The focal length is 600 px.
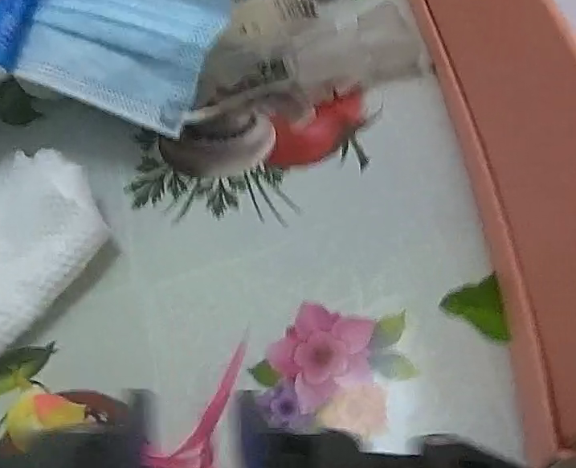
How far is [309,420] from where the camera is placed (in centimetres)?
20.5

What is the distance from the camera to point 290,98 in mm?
295

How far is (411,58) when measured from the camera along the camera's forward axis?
285 mm

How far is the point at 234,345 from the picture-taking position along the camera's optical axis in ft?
0.75

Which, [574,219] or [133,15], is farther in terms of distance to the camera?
[133,15]

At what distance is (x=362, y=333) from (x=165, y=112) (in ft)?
0.42

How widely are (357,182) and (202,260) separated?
7.5cm

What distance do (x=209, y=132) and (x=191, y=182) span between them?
3.1 centimetres

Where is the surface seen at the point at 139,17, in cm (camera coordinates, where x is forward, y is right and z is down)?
(26.0, -6.7, -10.2)

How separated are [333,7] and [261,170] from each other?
0.407 feet

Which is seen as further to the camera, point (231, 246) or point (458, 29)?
point (231, 246)

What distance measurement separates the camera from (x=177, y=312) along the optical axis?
241 mm

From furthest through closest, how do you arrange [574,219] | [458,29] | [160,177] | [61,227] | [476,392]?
1. [160,177]
2. [61,227]
3. [458,29]
4. [476,392]
5. [574,219]

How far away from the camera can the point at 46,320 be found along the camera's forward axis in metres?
0.25

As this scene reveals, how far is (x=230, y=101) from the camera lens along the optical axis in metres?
0.30

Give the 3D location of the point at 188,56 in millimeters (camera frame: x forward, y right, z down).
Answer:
(253, -42, -79)

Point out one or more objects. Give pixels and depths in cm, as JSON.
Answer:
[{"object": "pink feathery strip", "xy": [207, 412], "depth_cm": 21.4}]

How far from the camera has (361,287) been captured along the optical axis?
0.757 feet
